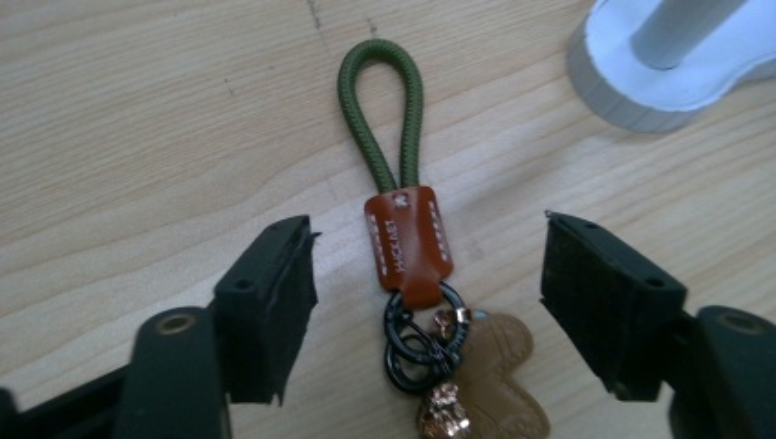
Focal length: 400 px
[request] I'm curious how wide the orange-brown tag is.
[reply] 24 millimeters
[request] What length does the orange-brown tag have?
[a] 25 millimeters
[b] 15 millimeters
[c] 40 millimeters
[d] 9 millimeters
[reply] c
